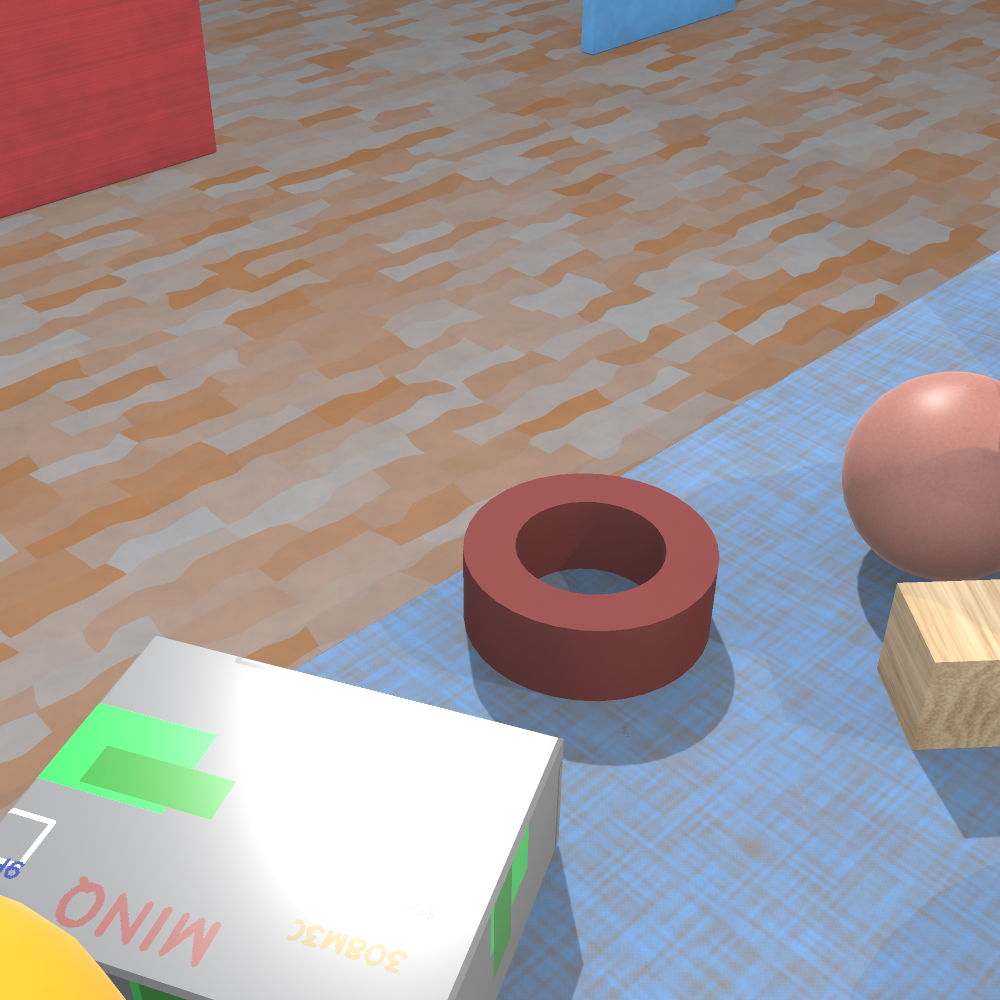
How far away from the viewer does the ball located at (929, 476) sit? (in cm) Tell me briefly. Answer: The ball located at (929, 476) is at a depth of 28 centimeters.
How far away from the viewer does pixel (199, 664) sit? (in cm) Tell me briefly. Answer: Pixel (199, 664) is at a depth of 24 centimeters.
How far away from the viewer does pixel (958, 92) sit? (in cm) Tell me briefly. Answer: Pixel (958, 92) is at a depth of 299 centimeters.
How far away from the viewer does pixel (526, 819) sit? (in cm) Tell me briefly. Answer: Pixel (526, 819) is at a depth of 21 centimeters.
